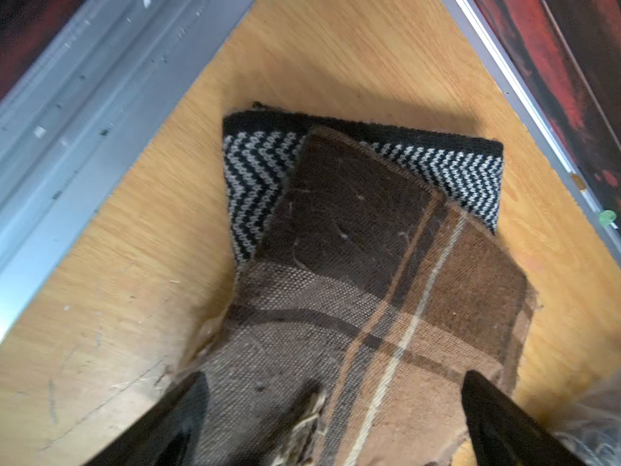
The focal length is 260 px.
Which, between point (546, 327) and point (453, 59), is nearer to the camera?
point (453, 59)

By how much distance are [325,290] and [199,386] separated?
0.078 metres

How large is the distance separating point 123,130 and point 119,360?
0.468 feet

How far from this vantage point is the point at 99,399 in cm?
17.9

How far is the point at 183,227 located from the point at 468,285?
0.716 feet

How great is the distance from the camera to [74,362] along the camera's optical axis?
0.174 metres

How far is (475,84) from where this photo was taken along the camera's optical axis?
0.265 m

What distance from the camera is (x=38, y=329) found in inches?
6.58

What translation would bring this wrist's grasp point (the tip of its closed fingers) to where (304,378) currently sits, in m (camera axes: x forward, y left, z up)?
(0.057, 0.008, -0.029)

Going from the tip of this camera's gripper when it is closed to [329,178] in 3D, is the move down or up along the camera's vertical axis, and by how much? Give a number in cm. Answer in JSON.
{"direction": "up", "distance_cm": 8.1}

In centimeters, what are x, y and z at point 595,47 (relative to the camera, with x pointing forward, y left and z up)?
(22.4, -26.1, 15.9)

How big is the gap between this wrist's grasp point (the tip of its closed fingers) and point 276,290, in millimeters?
56

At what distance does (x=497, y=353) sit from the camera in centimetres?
21.7

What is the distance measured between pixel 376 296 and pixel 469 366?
0.112 metres

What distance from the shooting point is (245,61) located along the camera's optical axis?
0.628 ft

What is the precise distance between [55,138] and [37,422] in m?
0.164

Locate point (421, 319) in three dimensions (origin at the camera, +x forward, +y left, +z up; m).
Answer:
(0.181, -0.079, -0.057)

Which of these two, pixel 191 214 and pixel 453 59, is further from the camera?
pixel 453 59

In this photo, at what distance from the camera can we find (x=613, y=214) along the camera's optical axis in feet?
1.139

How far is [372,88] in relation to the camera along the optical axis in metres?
0.225

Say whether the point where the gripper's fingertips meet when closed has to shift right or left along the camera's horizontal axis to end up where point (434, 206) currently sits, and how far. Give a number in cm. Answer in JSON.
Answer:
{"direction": "right", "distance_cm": 8.4}

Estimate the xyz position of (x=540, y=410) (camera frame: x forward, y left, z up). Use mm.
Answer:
(352, -328, -237)

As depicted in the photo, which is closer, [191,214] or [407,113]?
[191,214]

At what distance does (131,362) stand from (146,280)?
54 mm

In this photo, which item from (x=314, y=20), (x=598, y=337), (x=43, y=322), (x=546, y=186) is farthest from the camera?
(x=598, y=337)

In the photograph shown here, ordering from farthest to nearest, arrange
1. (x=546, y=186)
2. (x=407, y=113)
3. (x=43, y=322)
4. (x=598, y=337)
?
1. (x=598, y=337)
2. (x=546, y=186)
3. (x=407, y=113)
4. (x=43, y=322)

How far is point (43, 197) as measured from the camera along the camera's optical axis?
16.7 cm
